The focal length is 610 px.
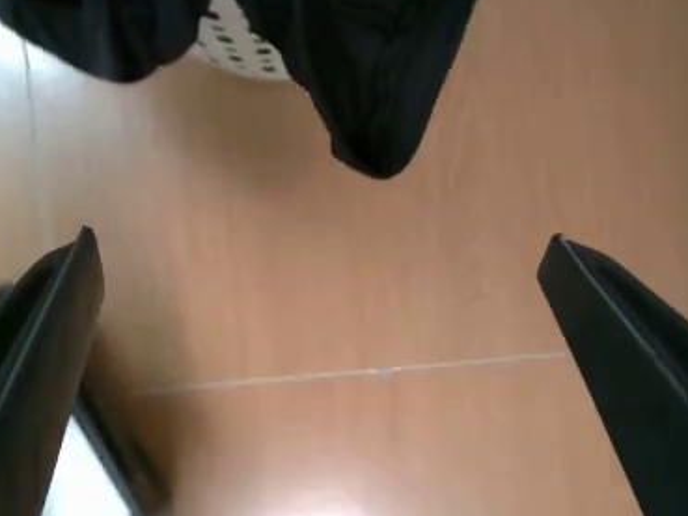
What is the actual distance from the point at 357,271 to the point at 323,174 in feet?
0.400

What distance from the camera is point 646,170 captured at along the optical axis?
0.740 metres

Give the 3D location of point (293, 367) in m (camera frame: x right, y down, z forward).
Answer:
(-0.061, 0.130, 0.709)

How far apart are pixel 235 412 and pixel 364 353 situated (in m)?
0.169

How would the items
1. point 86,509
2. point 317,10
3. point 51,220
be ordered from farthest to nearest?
point 51,220 → point 86,509 → point 317,10

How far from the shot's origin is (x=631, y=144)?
740mm

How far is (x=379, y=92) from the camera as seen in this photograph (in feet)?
1.305

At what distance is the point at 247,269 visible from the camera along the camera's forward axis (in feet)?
2.338

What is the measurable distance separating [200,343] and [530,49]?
0.519 metres

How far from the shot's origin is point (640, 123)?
0.741 meters

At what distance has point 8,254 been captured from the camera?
2.287 ft

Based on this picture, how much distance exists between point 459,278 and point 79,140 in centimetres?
48.6

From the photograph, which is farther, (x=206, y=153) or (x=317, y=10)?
(x=206, y=153)

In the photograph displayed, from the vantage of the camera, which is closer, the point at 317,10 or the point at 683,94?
the point at 317,10

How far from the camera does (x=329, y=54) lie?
38.9 centimetres

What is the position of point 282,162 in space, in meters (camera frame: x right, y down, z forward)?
(-0.075, -0.113, 0.721)

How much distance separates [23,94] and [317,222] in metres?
0.395

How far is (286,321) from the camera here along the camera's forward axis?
0.712 m

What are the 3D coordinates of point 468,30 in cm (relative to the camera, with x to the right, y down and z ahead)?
(14.2, -26.4, 73.0)

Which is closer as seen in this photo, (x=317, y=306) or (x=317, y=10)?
(x=317, y=10)

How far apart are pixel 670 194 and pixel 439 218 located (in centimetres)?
26.7

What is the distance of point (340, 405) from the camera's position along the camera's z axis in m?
0.710

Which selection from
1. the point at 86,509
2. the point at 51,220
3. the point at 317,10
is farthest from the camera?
the point at 51,220
